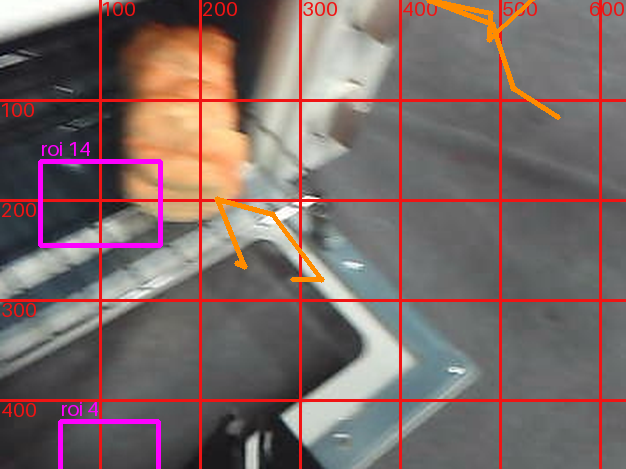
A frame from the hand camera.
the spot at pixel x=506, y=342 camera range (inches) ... 19.0
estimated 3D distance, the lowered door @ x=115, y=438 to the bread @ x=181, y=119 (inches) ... 6.2
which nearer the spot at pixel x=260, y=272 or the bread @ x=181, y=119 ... bread @ x=181, y=119
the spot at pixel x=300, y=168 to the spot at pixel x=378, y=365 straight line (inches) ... 5.7
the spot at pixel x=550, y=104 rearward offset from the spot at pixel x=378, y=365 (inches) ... 9.6
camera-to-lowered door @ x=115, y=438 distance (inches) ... 15.0
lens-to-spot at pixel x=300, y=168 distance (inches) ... 19.4
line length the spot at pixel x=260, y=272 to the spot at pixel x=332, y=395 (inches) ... 4.2
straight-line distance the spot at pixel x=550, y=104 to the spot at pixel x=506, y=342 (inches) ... 9.5
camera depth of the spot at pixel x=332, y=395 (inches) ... 15.2
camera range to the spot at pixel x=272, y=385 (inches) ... 16.6
